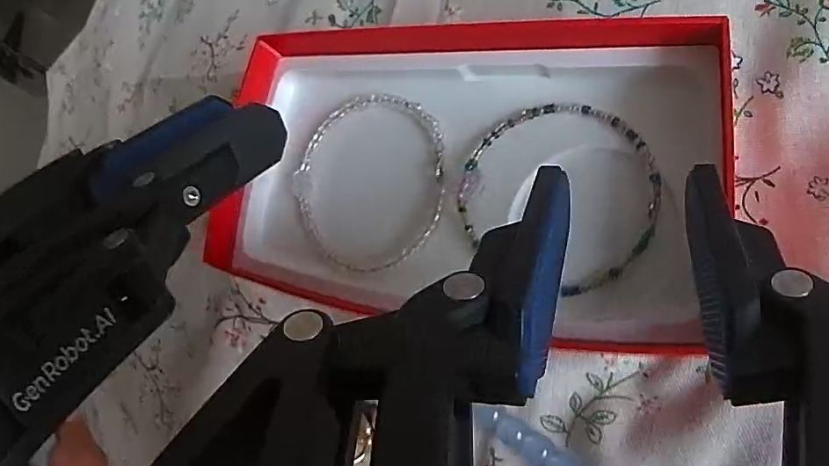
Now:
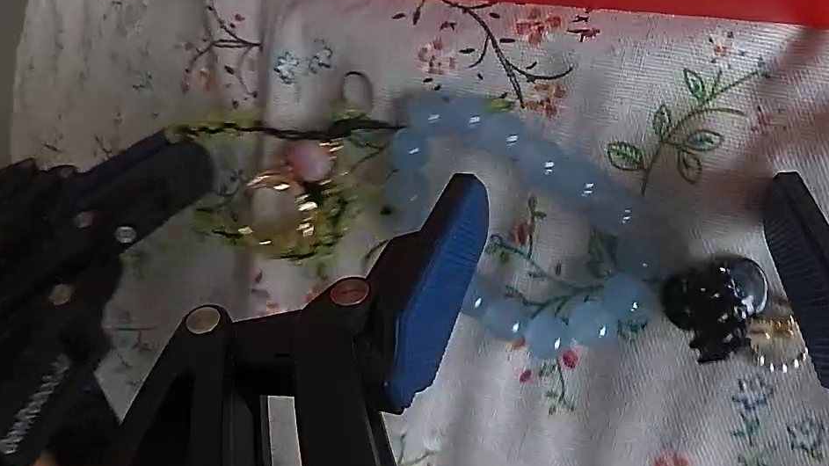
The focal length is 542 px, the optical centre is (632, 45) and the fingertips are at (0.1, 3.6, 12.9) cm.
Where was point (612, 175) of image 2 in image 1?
[545, 434]
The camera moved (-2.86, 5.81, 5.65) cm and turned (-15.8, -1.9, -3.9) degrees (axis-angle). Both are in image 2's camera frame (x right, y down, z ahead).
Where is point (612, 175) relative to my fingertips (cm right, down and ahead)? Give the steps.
Same point in image 1: (545, 434)
Lens distortion: too large to triangulate
Estimated depth ≈ 12.9 cm
Right of the camera = (x - centre x) · depth / focal length = (612 - 632) · 12.9 / 542 = -0.5 cm
Down from the camera = (y - centre y) · depth / focal length = (175 - 45) · 12.9 / 542 = 3.1 cm
Offset = (right, down, depth) - fingertips = (-0.5, 3.1, 12.9) - (0.1, 3.6, 12.9) = (-0.6, -0.5, 0.0) cm
Would the fingertips close on that exact spot? yes
